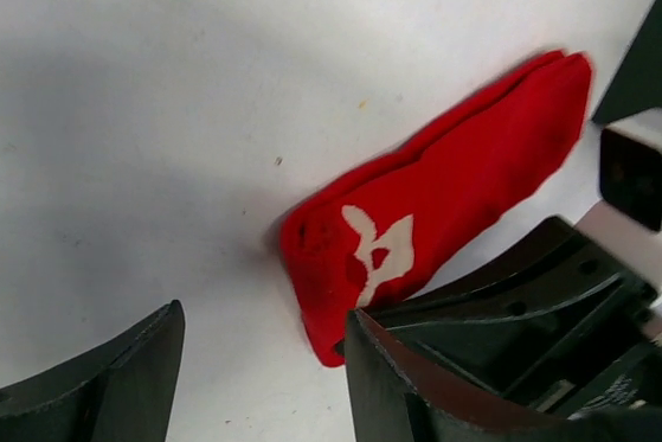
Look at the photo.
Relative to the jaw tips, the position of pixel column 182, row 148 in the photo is higher.
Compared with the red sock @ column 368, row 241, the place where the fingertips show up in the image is lower.
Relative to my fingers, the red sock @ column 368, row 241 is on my right.
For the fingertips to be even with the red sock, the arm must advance 60 mm.
